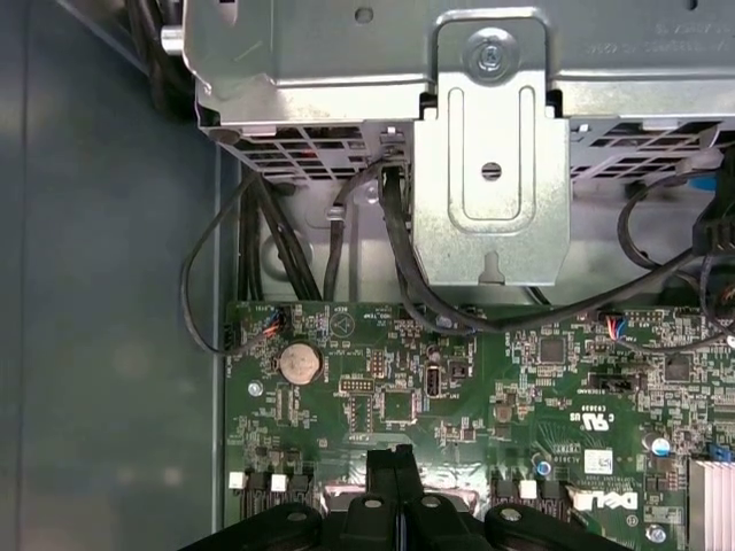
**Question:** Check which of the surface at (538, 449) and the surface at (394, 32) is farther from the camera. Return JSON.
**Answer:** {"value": "surface at (538, 449)"}

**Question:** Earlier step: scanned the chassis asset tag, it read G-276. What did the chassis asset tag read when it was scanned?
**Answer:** The chassis asset tag read G-276.

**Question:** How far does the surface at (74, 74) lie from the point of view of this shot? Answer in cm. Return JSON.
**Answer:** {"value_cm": 13.1}

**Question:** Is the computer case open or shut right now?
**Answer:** Open, internals exposed

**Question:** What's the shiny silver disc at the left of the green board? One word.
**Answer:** Battery

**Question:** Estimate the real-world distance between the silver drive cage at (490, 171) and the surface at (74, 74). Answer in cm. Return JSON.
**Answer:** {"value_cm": 12.7}

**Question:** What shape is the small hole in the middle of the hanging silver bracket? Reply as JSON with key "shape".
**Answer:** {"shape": "circle"}

